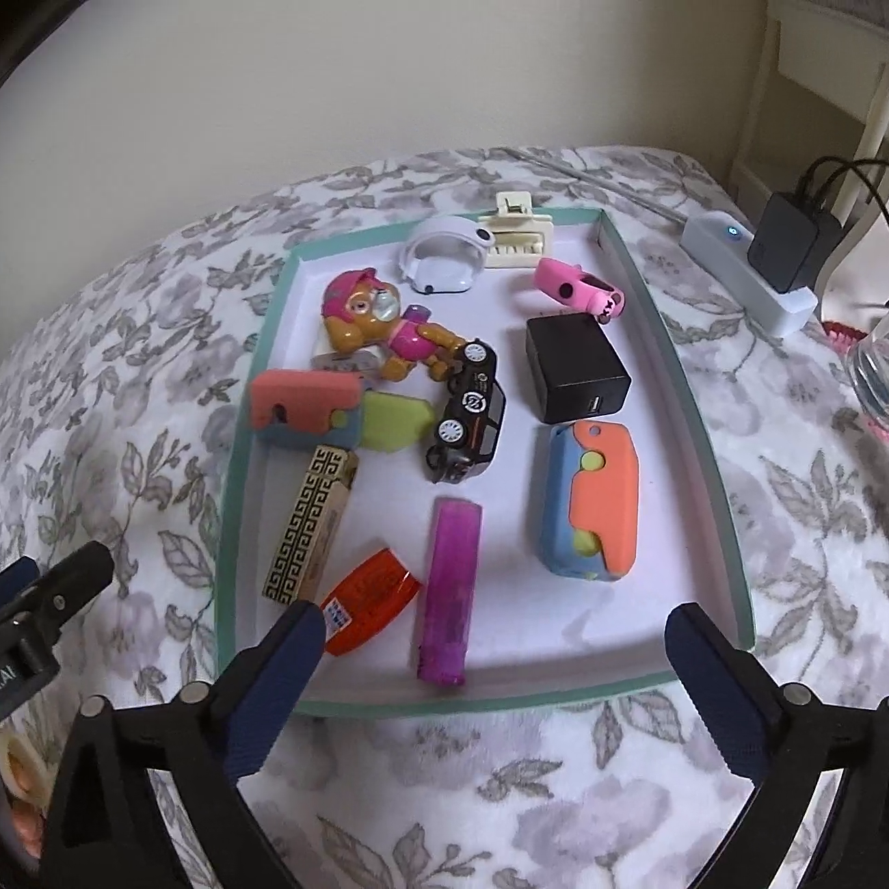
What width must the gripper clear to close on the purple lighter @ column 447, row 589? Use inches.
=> 0.8 inches
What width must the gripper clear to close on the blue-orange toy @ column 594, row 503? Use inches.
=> 1.6 inches
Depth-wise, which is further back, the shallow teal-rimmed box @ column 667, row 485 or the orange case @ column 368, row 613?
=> The shallow teal-rimmed box
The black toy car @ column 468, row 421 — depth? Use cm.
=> 18.0 centimetres
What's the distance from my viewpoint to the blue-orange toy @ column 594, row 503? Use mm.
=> 172 millimetres
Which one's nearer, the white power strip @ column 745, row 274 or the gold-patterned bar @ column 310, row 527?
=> The gold-patterned bar
